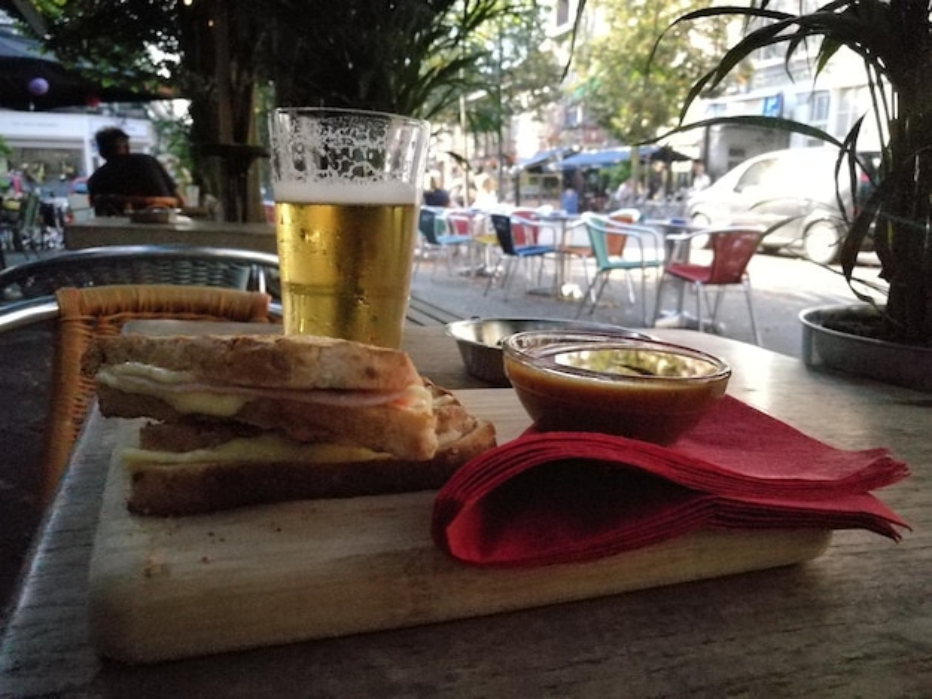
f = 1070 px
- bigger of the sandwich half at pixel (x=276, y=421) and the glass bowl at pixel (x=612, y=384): The sandwich half.
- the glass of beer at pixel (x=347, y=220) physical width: 7.6 cm.
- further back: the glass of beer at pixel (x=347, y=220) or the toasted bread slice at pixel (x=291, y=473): The glass of beer.
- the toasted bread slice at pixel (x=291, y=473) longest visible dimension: 12.7 cm.
